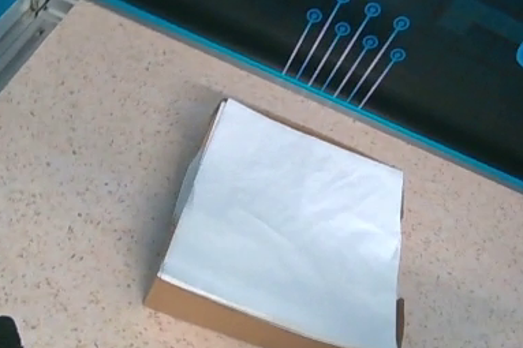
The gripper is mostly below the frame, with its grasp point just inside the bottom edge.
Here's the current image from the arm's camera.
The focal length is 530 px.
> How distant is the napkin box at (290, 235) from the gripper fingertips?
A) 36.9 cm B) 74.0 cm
A
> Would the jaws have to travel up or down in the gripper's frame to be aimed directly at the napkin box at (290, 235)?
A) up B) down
B
